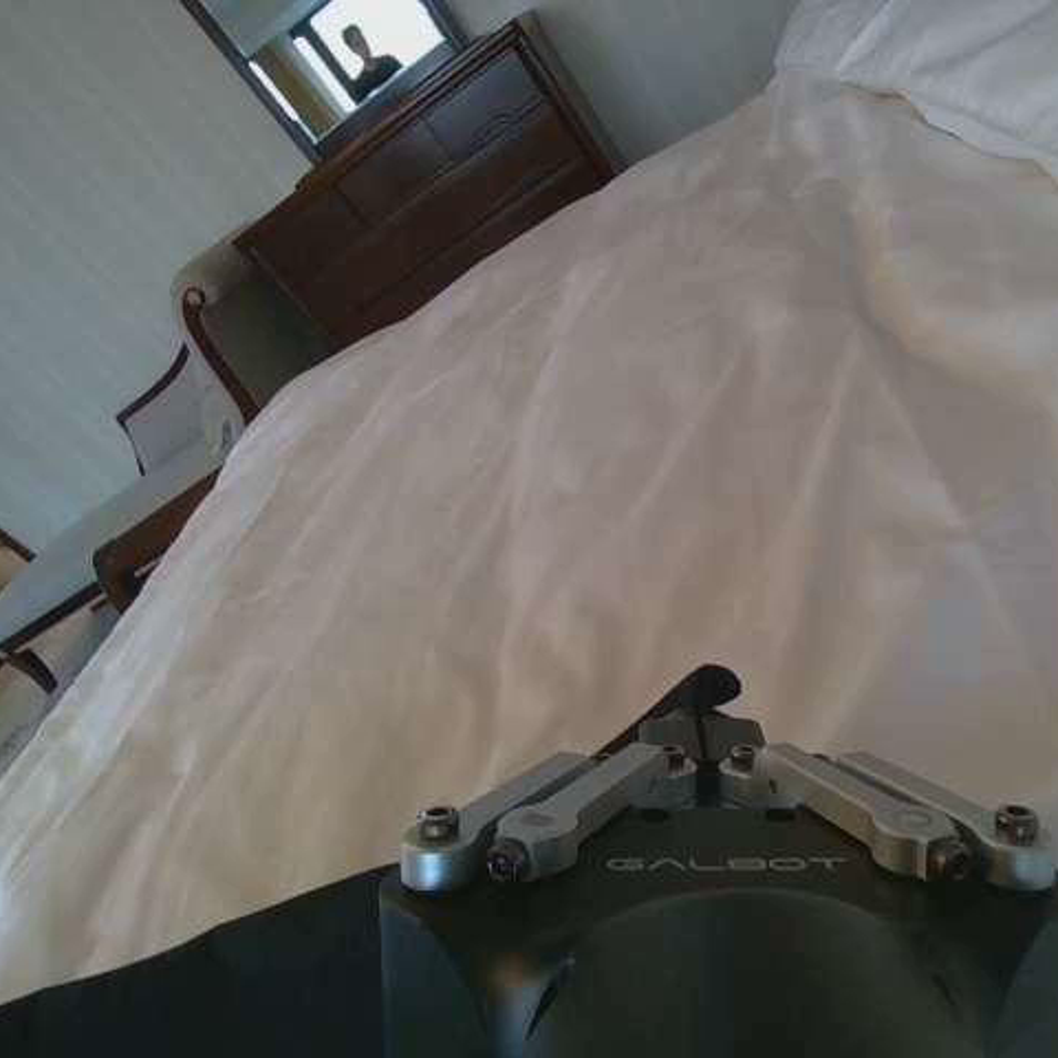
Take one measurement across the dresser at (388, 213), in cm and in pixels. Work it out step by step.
Real span ≈ 115.2 cm
Opposite edges: (279, 286), (573, 90)
Apparent span = √((573 - 279)² + (286 - 90)²) = 353 px
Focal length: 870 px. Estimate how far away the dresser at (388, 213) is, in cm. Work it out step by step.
Depth = focal length × real span / apparent span = 870 × 115.2 / 353 = 283.9 cm
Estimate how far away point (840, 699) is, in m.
0.323
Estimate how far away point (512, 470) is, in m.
0.631
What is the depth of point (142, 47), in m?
2.850
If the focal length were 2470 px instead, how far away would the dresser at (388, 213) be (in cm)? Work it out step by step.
Depth = focal length × real span / apparent span = 2470 × 115.2 / 353 = 806.1 cm
